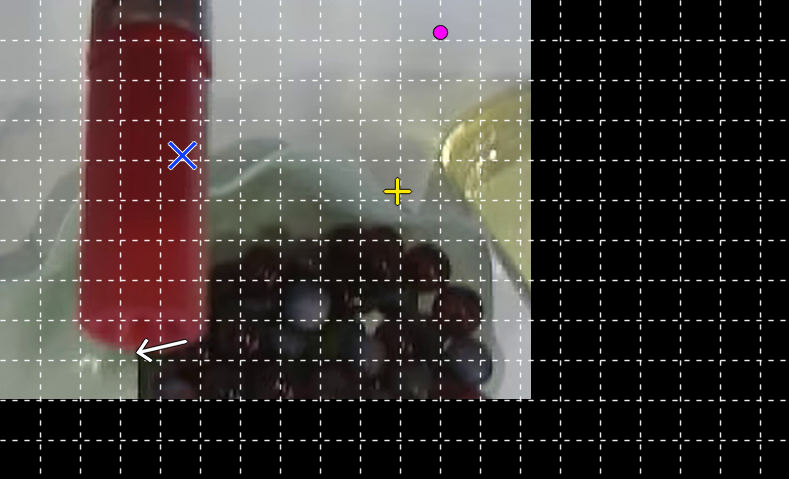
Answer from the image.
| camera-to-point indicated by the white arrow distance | 397 mm |
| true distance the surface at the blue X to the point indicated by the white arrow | 312 mm |
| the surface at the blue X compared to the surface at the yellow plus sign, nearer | the surface at the blue X |
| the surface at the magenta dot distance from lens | 385 mm |
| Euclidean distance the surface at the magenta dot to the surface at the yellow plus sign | 74 mm |
